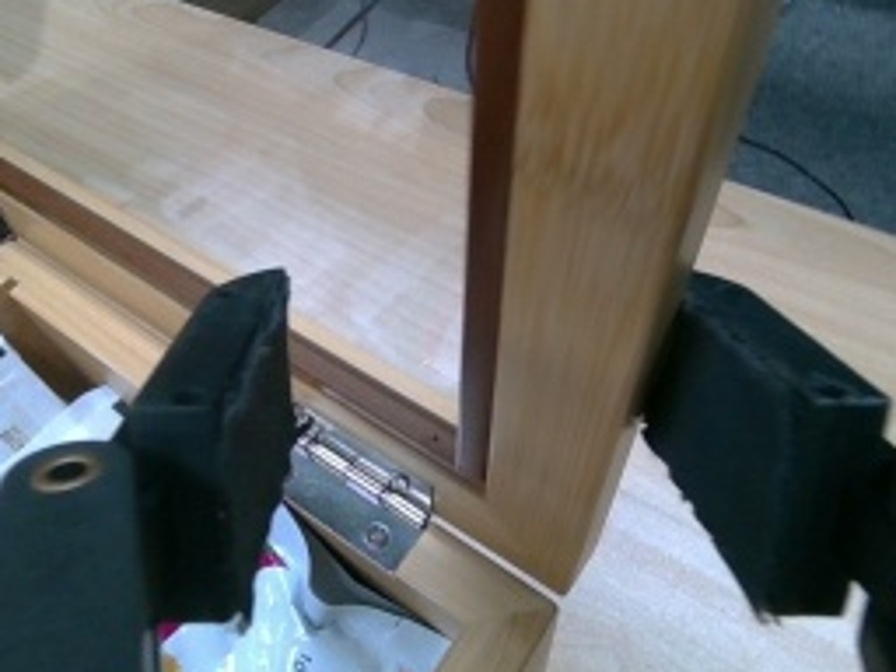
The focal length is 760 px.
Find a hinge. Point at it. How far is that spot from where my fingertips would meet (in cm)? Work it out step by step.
Where the fingertips would meet: at (464, 314), depth ≈ 11.2 cm
Hinge: at (351, 488), depth ≈ 14.9 cm
Ahead = object depth - fingertip depth = 14.9 - 11.2 = 3.7 cm
Right of the fingertips ≈ -1.9 cm
Down from the fingertips ≈ 3.6 cm
Total distance = √(ahead² + right² + down²) = √(3.7² + (-1.9)² + 3.6²) = 5.5 cm
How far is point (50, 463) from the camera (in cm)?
6.5
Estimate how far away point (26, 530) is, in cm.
5.8
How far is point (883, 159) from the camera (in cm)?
116.1
